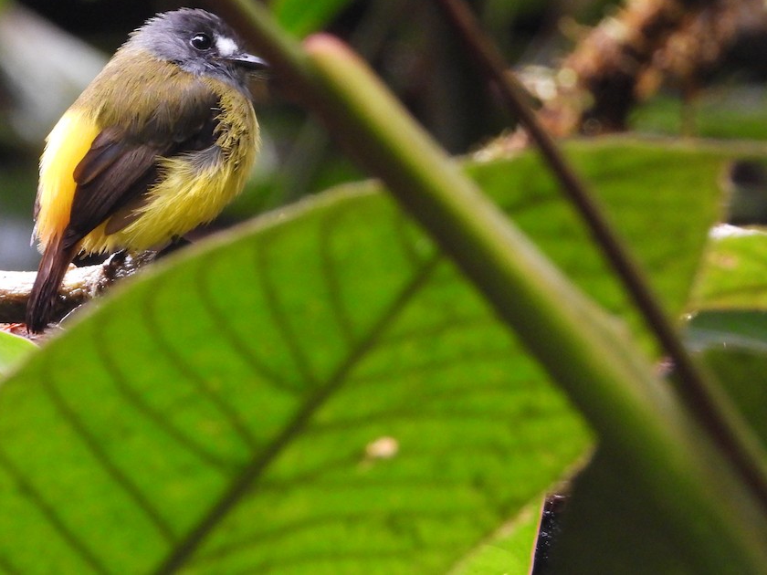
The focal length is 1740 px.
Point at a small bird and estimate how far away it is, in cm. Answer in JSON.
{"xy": [146, 148], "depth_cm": 48.3}
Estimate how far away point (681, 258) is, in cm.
25.3
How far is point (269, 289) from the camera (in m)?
0.248
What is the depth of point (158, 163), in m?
0.480
